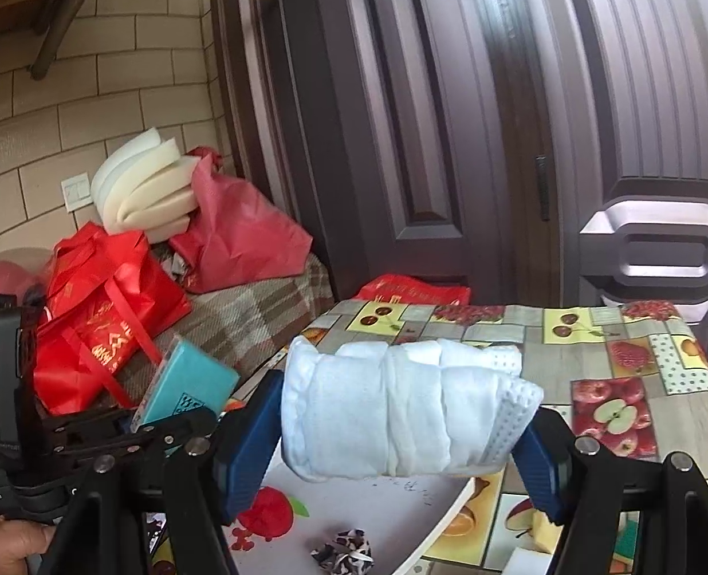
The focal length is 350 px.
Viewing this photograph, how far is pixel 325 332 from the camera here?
77.3 centimetres

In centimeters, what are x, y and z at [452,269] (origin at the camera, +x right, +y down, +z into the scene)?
(28.7, -5.3, 100.7)

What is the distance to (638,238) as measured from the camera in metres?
0.675

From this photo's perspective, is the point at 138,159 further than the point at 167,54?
No

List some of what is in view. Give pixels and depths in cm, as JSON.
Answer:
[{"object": "rolled white cloth", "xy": [395, 410], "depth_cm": 9.1}]

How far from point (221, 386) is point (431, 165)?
0.854m

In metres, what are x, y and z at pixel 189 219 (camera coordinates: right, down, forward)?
(-0.414, -0.168, 0.807)

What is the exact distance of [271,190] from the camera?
971 millimetres

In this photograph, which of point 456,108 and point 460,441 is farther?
point 456,108

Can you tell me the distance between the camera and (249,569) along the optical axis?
295 millimetres

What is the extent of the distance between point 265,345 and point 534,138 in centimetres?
76.5

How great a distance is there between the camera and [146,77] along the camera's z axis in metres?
0.789

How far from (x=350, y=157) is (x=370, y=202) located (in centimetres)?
15.4

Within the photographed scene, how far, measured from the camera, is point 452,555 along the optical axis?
279 mm

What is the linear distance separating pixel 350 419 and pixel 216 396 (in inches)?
5.98

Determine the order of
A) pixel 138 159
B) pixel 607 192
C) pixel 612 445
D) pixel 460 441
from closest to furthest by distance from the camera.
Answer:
pixel 460 441 → pixel 612 445 → pixel 138 159 → pixel 607 192

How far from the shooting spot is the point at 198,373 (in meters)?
0.202

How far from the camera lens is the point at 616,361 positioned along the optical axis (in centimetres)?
45.4
